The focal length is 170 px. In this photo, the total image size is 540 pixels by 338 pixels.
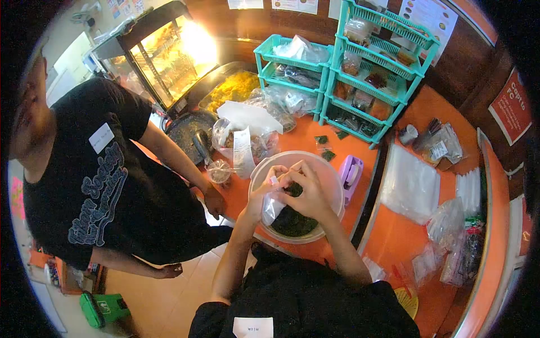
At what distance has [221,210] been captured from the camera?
24.97 inches

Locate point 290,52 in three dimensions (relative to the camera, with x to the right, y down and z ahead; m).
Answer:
(0.071, -0.499, 0.574)

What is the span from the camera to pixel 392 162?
57.2 cm

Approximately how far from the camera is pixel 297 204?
0.359 m

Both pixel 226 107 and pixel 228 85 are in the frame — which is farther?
pixel 228 85

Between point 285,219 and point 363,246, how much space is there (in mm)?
304

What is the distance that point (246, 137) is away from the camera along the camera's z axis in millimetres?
631

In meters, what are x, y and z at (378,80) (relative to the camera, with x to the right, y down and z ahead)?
(0.428, -0.382, 0.529)

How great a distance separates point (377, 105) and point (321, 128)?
30.0 centimetres

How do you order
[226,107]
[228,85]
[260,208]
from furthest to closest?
1. [228,85]
2. [226,107]
3. [260,208]

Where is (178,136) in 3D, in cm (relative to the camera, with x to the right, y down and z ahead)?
(-49.3, -20.2, 78.6)

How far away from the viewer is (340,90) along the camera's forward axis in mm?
674

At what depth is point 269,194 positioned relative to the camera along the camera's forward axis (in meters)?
0.384

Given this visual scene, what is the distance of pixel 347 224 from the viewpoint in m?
0.638

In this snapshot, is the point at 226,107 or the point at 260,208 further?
the point at 226,107

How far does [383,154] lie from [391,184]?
9.89 inches

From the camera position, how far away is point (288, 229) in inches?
23.61

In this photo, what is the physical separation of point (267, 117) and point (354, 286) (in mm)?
598

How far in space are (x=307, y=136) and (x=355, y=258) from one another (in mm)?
572

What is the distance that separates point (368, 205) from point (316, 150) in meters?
0.332

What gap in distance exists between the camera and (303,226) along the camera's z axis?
1.931ft

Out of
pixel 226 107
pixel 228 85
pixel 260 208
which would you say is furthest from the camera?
pixel 228 85
